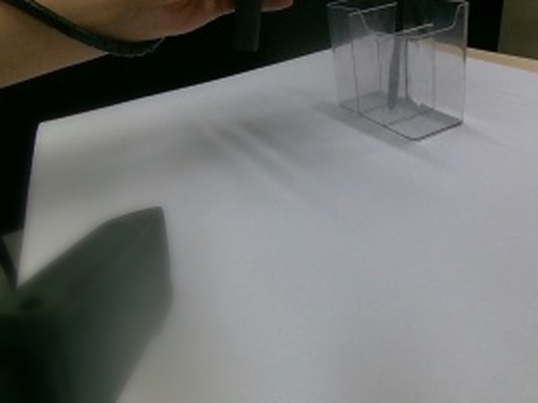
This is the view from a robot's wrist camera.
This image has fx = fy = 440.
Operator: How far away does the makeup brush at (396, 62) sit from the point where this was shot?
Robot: 12.9 inches.
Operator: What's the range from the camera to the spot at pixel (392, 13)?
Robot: 14.9 inches.
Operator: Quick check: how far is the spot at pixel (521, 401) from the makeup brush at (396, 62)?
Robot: 10.0 inches.
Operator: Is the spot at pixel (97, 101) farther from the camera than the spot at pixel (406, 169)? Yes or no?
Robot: Yes.
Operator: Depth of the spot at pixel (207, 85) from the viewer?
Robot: 24.4 inches.
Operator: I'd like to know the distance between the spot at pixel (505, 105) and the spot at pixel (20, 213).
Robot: 53.9 inches.
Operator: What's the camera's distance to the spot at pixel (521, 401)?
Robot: 6.0 inches.
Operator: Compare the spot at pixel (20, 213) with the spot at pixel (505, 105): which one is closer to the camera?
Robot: The spot at pixel (505, 105).
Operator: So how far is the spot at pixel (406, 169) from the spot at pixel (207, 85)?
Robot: 15.0 inches.
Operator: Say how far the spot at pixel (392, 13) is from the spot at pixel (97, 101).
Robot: 38.4 inches.
